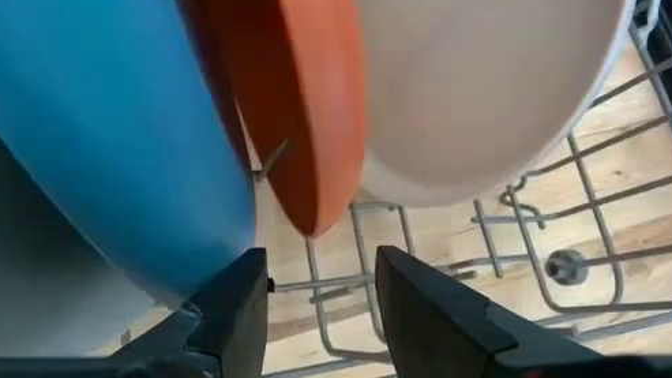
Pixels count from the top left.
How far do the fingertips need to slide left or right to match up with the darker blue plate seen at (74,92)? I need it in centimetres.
From here, 4.2 centimetres left.

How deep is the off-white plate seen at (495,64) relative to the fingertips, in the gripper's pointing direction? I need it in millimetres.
Around 119 millimetres to go.

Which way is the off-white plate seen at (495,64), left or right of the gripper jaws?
Right for the off-white plate seen at (495,64).

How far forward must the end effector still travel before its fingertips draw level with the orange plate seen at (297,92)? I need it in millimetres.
Approximately 21 millimetres.

